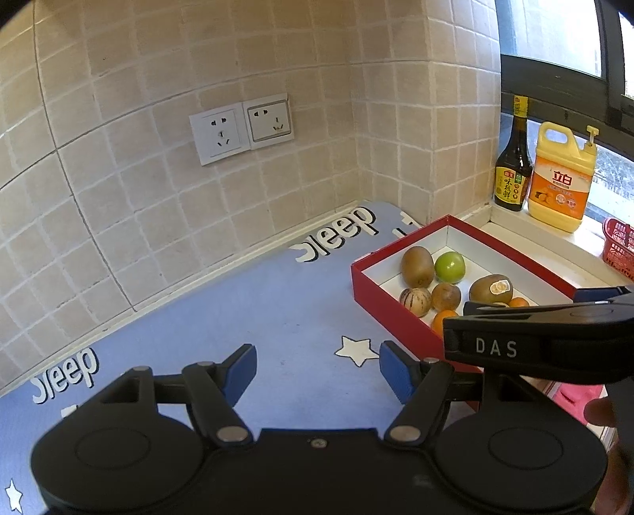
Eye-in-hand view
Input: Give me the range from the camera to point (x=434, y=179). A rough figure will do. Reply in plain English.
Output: Roughly 46 centimeters from the viewpoint.
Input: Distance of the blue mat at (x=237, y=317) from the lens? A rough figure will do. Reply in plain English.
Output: Roughly 44 centimeters from the viewpoint.
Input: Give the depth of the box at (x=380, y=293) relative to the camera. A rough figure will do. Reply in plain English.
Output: 37 centimeters or so.
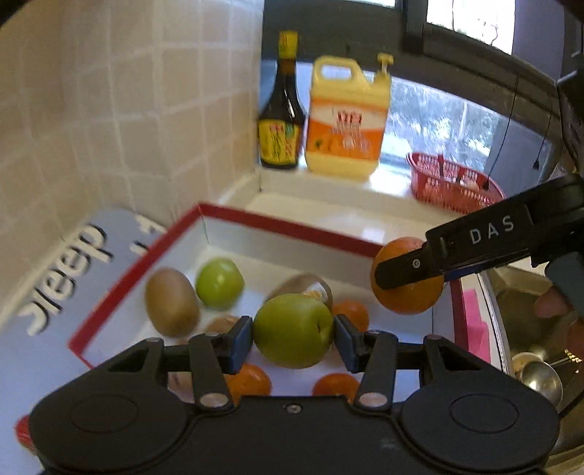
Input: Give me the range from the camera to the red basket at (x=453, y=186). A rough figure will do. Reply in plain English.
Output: Roughly 41 centimeters from the viewpoint.
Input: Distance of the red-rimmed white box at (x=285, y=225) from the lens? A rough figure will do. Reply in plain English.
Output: Roughly 29 centimeters from the viewpoint.
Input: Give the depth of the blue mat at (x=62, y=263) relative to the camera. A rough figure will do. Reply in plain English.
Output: 26 centimeters or so.
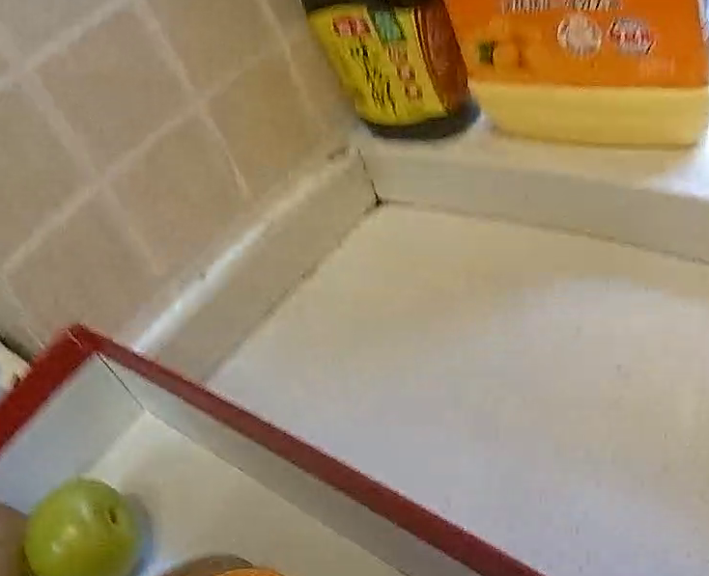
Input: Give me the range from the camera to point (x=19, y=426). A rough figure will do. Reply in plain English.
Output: Roughly 32 centimeters from the viewpoint.
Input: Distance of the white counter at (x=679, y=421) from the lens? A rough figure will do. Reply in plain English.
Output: Roughly 29 centimeters from the viewpoint.
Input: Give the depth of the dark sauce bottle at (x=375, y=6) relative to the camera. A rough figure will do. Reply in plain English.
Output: 39 centimeters or so.
